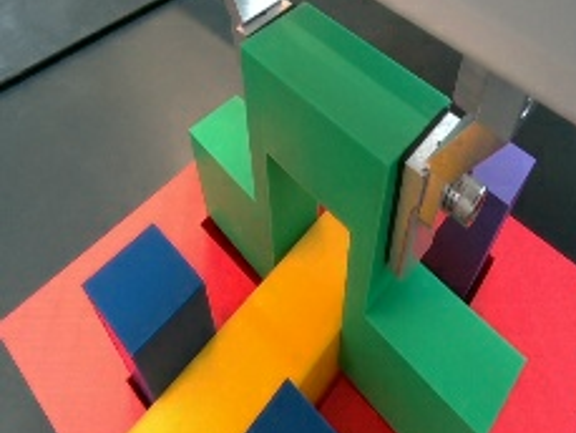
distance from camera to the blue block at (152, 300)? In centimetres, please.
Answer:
About 13.4 cm
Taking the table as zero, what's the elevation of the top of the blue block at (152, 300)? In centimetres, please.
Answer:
About 10.8 cm
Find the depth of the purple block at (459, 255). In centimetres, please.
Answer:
About 19.7 cm
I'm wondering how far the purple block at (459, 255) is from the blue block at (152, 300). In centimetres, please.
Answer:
About 14.3 cm
